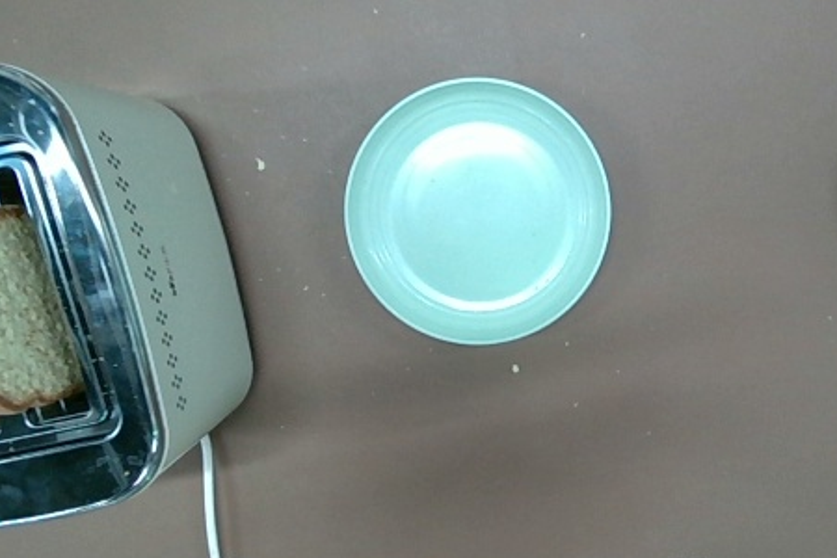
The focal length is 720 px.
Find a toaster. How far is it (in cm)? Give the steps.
Location: (105, 170)
Endpoints: (80, 86), (80, 510)
Span in pixels = 510 − 86 = 424 px
Physical span ≈ 24.0 cm
Distance from the camera = focal length × physical span ÷ span in pixels = 720 × 24.0 ÷ 424 = 40.8 cm
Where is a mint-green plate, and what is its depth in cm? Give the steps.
Location: (477, 185)
Endpoints: (477, 79), (477, 343)
Span in pixels = 343 − 79 = 264 px
Physical span ≈ 19.9 cm
Distance from the camera = focal length × physical span ÷ span in pixels = 720 × 19.9 ÷ 264 = 54.3 cm
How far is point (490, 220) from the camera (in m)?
0.558
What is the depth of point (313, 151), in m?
0.552
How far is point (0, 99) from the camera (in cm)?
36.7
